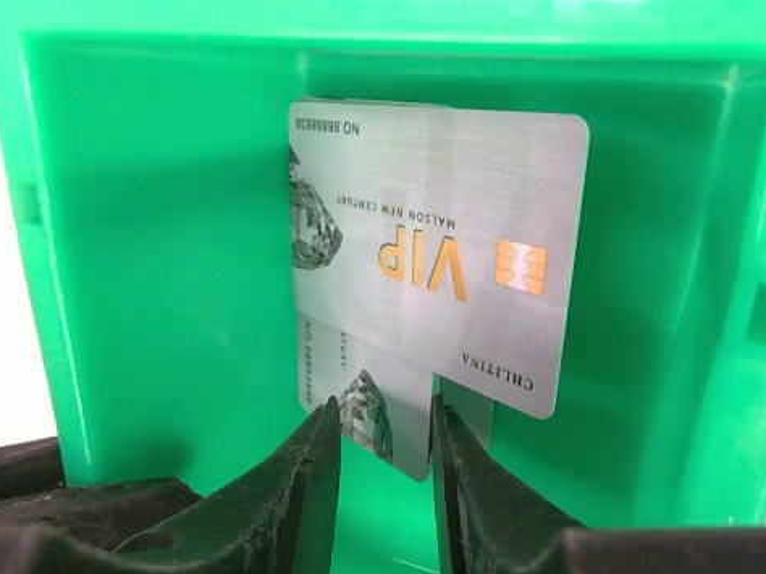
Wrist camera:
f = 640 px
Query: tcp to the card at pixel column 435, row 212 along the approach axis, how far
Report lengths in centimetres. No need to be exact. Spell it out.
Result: three centimetres
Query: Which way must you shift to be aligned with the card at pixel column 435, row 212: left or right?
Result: right
